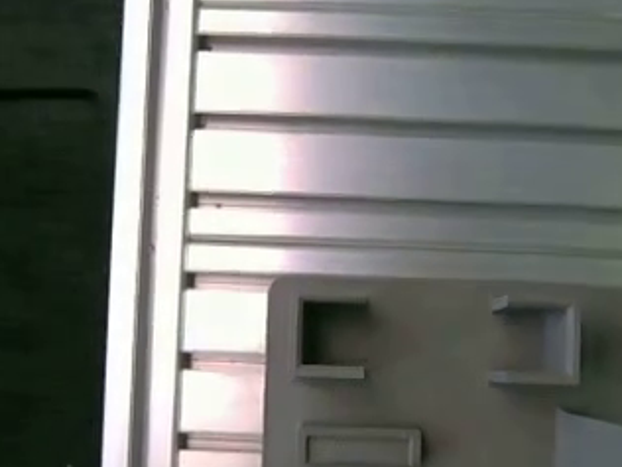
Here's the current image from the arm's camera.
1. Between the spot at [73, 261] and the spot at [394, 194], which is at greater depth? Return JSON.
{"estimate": "spot at [73, 261]"}
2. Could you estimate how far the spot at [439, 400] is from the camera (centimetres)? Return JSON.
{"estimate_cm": 37.0}
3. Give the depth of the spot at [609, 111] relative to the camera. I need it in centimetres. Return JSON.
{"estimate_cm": 39.6}
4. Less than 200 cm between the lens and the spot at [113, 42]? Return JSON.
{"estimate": true}
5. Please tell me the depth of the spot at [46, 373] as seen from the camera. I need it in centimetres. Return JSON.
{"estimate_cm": 123.0}
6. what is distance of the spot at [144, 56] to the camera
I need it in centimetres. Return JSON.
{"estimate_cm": 40.7}
